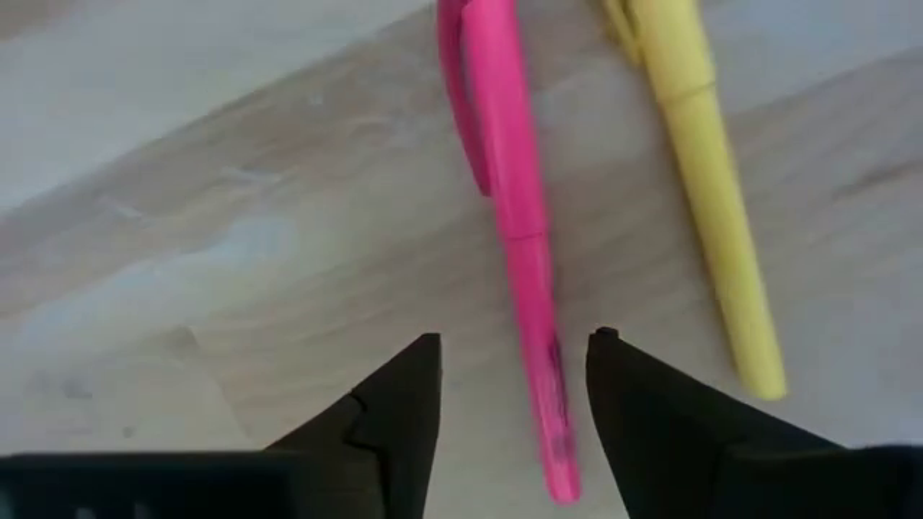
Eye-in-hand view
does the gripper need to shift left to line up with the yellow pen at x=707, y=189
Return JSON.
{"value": false}
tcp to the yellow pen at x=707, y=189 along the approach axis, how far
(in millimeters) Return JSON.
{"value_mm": 14}
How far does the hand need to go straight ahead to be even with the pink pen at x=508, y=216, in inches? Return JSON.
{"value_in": 0.7}
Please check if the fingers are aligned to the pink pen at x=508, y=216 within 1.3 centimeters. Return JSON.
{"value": false}
